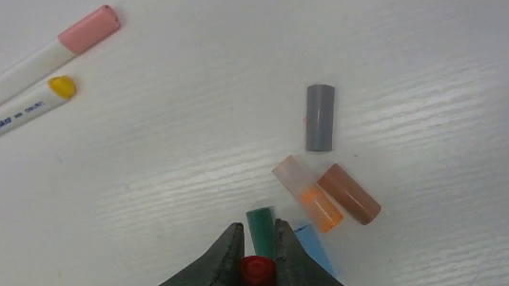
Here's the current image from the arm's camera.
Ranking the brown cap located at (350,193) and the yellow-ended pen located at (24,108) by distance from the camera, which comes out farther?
The more distant is the yellow-ended pen.
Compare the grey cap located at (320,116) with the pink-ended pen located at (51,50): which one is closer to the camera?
The grey cap is nearer.
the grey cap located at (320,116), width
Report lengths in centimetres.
1.2 centimetres wide.
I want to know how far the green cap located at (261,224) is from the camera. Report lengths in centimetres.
The green cap located at (261,224) sits about 18.0 centimetres away.
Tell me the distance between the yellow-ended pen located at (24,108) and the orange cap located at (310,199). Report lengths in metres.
Best guess: 0.162 metres.
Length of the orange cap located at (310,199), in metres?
Estimated 0.039 metres.
